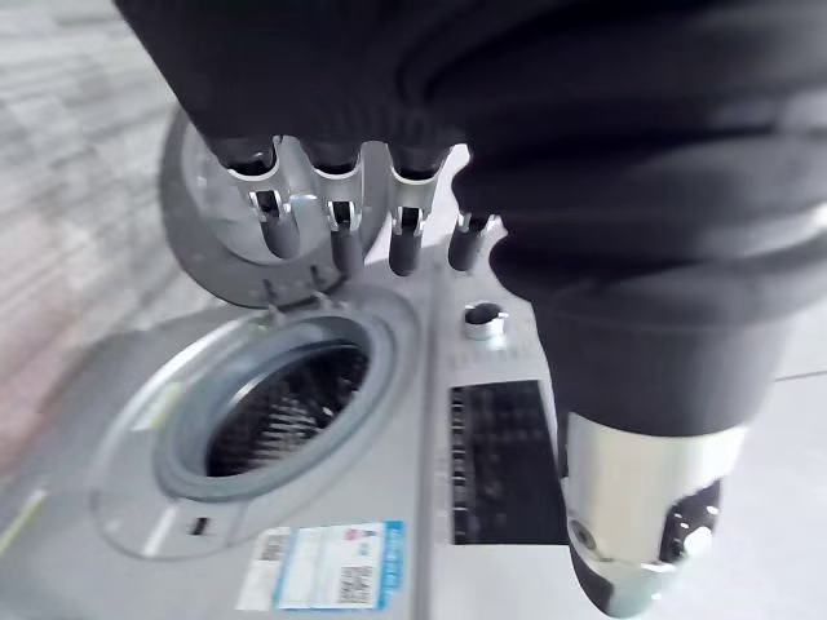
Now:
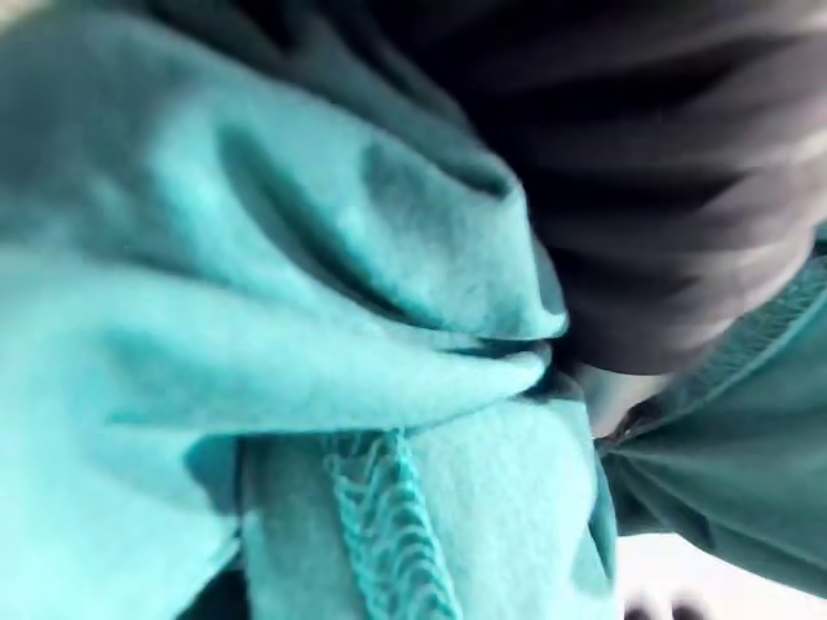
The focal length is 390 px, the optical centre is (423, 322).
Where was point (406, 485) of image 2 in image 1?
out of view
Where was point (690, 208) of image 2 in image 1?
moved
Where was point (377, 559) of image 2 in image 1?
out of view
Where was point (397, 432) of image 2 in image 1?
out of view
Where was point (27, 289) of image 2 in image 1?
out of view
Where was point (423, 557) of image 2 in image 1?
out of view
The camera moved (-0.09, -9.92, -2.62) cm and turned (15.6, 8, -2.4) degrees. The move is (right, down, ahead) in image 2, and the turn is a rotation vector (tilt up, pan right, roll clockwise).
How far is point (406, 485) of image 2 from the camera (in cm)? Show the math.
Match in image 1: out of view, so can't triangulate
Depth by eye ≈ 5.7 cm
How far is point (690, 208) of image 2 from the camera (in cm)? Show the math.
Match in image 1: it moved, so can't triangulate
Depth by eye ≈ 6.6 cm
